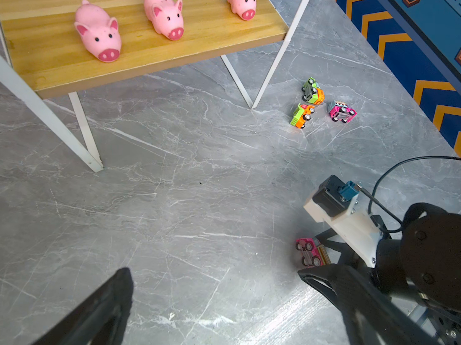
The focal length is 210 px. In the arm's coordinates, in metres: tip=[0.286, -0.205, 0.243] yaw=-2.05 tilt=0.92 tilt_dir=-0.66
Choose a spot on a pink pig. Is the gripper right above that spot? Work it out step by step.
Pink pig: pixel (96, 27)
Spot straight below the gripper: (195, 268)
Gap right in the picture ≈ -0.111 m
Gap up in the picture ≈ 0.176 m
Picture right, in the arm's axes = (cos(yaw), sin(yaw)) = (cos(-2.05), sin(-2.05)) = (-0.461, -0.887)
Picture up, in the arm's axes = (-sin(yaw), cos(yaw)) = (0.887, -0.461)
Move = gap right × picture right + gap up × picture up = -0.111 × (-0.461, -0.887) + 0.176 × (0.887, -0.461) = (0.207, 0.017) m
Goal = tip + move = (0.286, -0.205) + (0.207, 0.017) = (0.493, -0.188) m
Distance to move = √(0.207² + 0.017²) = 0.208 m
Lined up (within 0.02 m)? 0.208 ≥ 0.02, so no
